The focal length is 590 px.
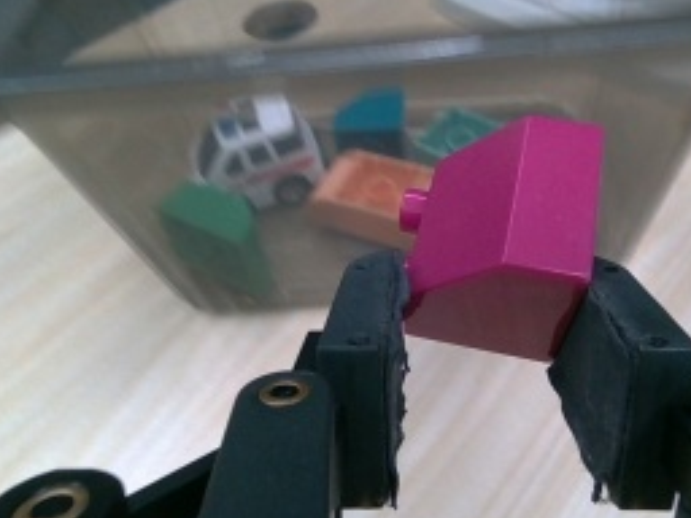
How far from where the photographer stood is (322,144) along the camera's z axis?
169 millimetres

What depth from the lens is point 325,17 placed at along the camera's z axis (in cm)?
38.4

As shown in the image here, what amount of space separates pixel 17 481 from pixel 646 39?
9.81 inches

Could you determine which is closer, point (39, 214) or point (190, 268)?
point (190, 268)

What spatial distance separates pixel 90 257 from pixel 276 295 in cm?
10.5

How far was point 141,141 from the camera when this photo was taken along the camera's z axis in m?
0.170

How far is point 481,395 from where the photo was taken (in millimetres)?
215

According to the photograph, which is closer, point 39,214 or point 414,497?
point 414,497

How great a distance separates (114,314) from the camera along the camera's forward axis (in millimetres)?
269

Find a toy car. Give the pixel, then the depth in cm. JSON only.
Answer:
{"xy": [255, 152], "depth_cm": 17.3}

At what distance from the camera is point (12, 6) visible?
19.9 centimetres

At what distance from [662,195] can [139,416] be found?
0.690 ft

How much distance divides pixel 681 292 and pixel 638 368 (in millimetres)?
191

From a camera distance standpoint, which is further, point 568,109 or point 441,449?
point 441,449

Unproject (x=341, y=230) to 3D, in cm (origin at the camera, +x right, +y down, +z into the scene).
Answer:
(-0.1, -1.0, 20.5)

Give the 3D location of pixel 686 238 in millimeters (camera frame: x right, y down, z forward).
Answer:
(151, -9, 242)

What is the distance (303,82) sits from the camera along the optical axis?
0.138 m

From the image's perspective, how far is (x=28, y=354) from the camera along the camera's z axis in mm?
263
